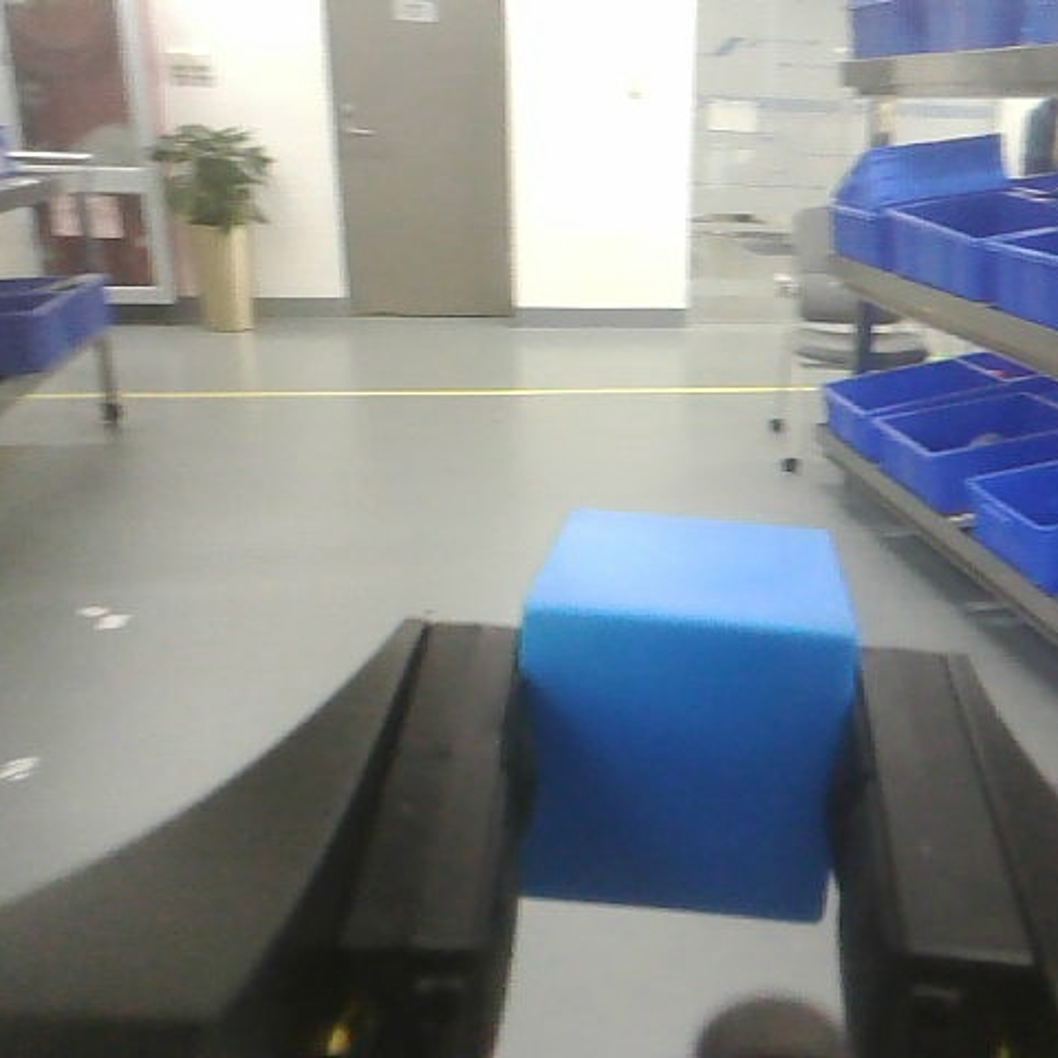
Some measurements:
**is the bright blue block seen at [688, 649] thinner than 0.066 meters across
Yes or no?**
yes

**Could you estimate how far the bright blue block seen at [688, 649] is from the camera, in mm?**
103

